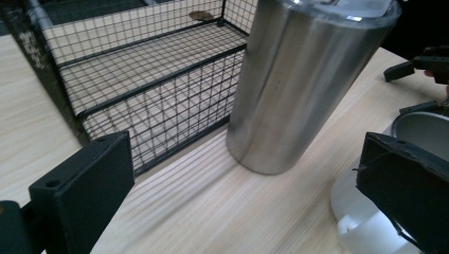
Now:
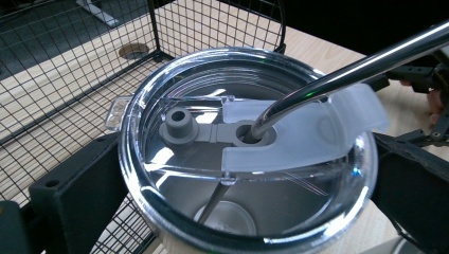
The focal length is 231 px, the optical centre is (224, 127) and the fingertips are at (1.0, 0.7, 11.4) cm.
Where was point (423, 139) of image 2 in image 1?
[438, 107]
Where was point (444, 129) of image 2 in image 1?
out of view
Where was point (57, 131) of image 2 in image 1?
[127, 58]
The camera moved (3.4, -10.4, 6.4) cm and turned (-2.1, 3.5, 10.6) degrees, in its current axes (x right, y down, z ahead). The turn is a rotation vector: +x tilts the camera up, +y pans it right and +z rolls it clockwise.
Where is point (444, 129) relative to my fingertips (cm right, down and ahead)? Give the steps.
In image 1: out of view, so can't triangulate
Estimated depth ≈ 23.8 cm
Right of the camera ≈ 22.9 cm
Down from the camera ≈ 0.2 cm
From the fingertips = (right, down, depth) - fingertips = (22.9, 0.2, 23.8) - (1.0, 0.7, 11.4) = (21.9, -0.5, 12.4) cm
Is that point where the fingertips would close? no
